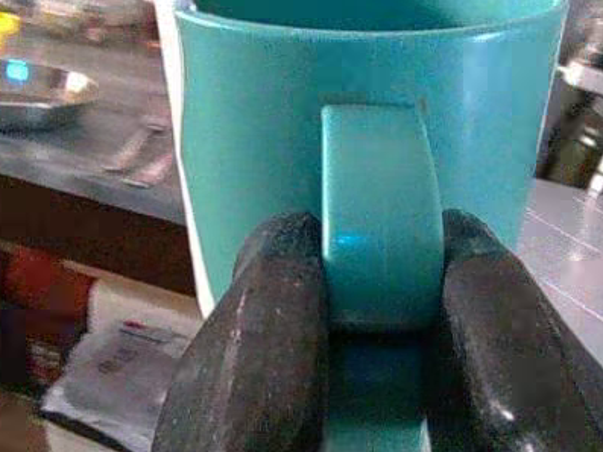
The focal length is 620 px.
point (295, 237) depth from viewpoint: 0.081 meters.
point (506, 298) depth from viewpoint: 0.068 meters.
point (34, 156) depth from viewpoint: 0.464 meters.
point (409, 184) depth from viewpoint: 0.078 meters.
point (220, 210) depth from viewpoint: 0.116 meters.
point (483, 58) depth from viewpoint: 0.093 meters.
